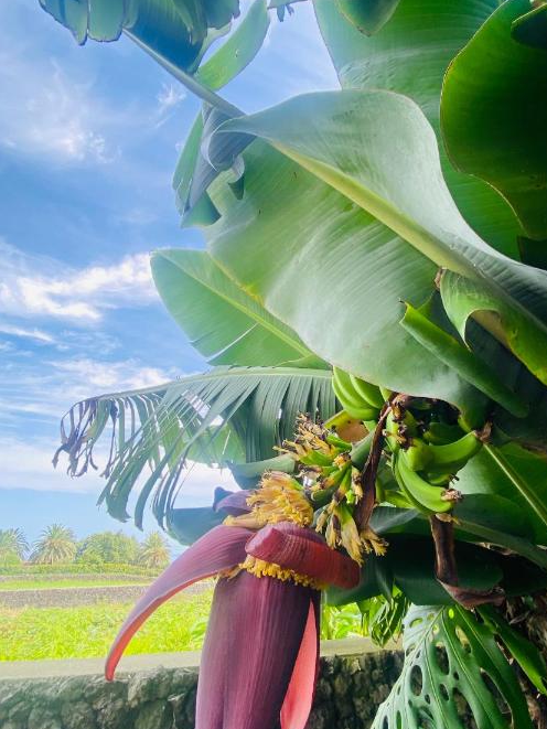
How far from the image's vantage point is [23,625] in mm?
2509

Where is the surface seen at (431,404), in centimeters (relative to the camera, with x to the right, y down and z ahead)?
(15, 4, 52)

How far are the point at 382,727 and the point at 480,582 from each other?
0.96 ft

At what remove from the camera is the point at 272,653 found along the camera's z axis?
415 millimetres

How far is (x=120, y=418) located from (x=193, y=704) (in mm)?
839

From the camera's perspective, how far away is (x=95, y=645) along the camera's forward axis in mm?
2247

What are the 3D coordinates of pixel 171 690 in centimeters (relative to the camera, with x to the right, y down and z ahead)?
(-26, 83, 146)

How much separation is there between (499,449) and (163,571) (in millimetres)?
458

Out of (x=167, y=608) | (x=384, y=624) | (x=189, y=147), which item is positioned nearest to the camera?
(x=189, y=147)

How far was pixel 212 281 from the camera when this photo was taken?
3.93ft

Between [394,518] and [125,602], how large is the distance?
9.57 feet

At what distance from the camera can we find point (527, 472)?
29.9 inches

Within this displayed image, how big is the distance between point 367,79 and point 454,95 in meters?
0.26

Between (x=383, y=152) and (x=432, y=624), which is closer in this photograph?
(x=383, y=152)

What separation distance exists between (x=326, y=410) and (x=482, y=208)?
51cm

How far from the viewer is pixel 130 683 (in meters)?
1.44

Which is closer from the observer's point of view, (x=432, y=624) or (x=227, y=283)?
(x=432, y=624)

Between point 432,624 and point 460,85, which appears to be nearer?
point 460,85

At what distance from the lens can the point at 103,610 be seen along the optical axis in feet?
10.1

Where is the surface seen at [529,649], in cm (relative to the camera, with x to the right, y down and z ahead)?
(39, 44, 87)

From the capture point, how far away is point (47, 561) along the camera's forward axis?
18.3 feet

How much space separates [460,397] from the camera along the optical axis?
44 centimetres

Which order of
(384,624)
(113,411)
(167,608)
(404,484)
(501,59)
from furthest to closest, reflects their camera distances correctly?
(167,608) > (384,624) > (113,411) > (404,484) > (501,59)
